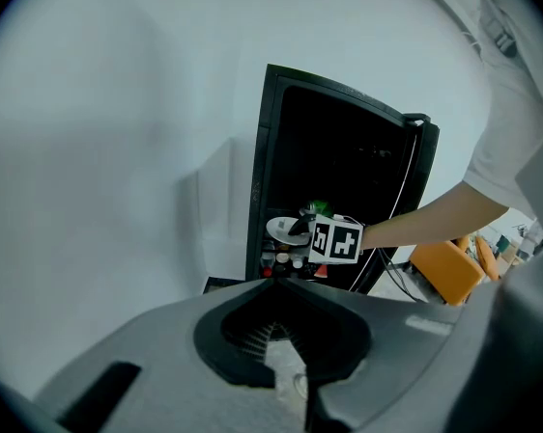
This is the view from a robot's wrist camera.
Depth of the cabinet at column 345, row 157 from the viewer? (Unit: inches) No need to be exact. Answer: 18 in.
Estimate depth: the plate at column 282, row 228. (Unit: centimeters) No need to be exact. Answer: 44 cm.
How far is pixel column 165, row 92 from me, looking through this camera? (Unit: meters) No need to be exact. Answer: 0.25 m.
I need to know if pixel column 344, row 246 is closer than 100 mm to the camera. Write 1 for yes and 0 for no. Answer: 0
